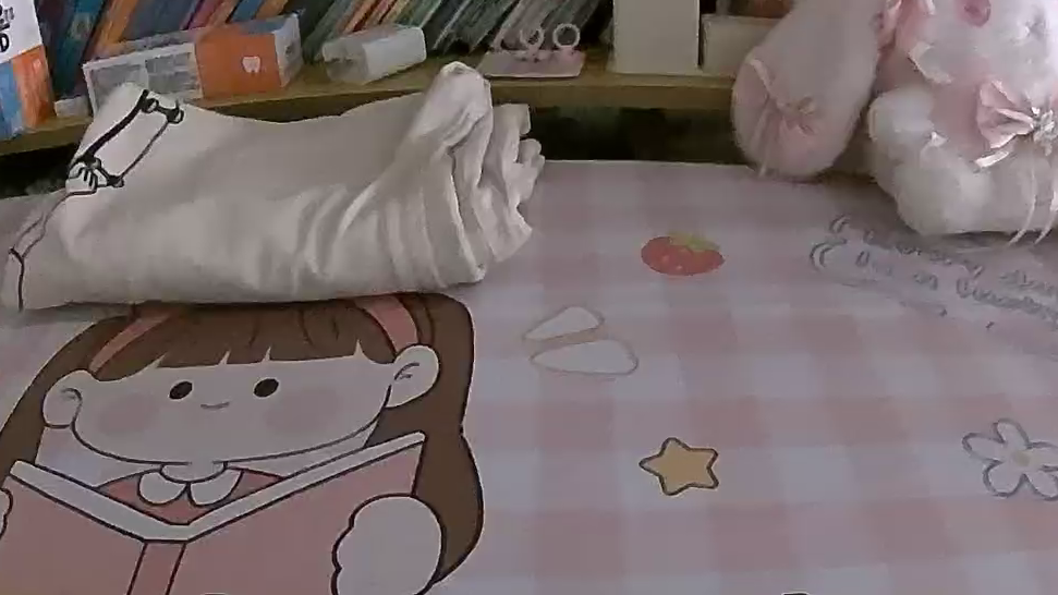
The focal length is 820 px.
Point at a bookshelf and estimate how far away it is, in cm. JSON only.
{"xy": [596, 87], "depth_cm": 44.3}
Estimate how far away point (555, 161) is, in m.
0.45
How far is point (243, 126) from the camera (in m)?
0.43
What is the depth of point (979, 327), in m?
0.31
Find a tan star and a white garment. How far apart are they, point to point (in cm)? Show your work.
Tan star: at (681, 465), depth ≈ 25.9 cm
White garment: at (391, 195), depth ≈ 33.3 cm
Gap in the image plane ≈ 15.0 cm
Depth gap = 33.3 − 25.9 = 7.4 cm
Distance = √(gap in the image plane² + depth gap²) = √(15.0² + 7.4²) = 16.7 cm
